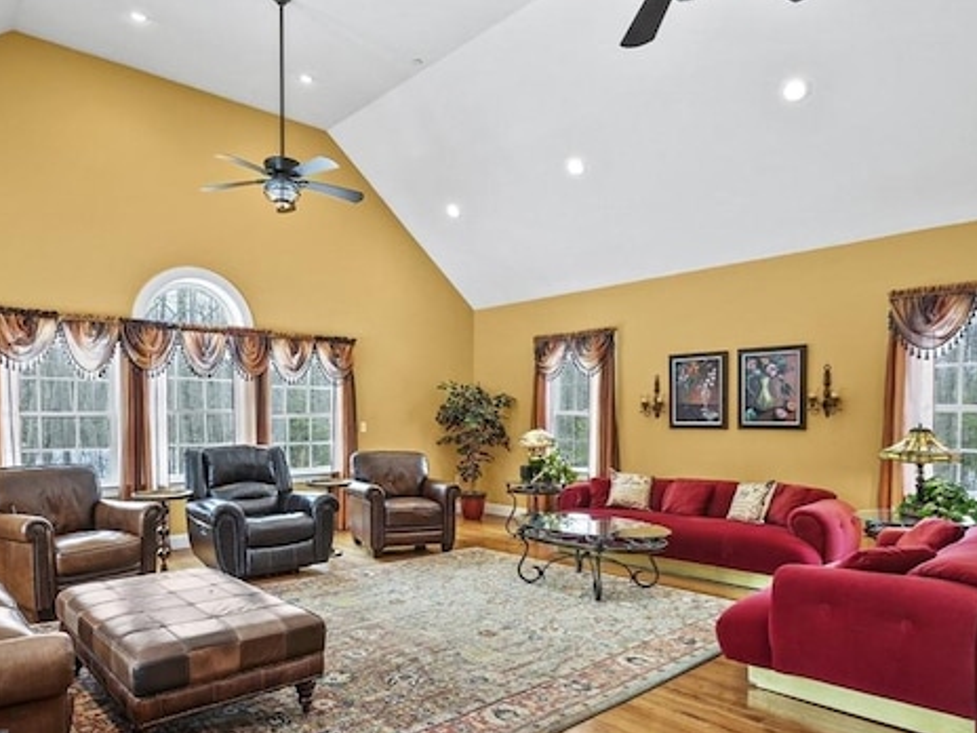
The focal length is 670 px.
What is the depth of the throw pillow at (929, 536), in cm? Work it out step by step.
Edges: (895, 544), (963, 529)
True size ≈ 35.5 cm
Size in the image = √((963 - 895)² + (544 - 529)²) = 70 px
Distance = focal length · true size / size in the image = 670 · 35.5 / 70 = 339.8 cm
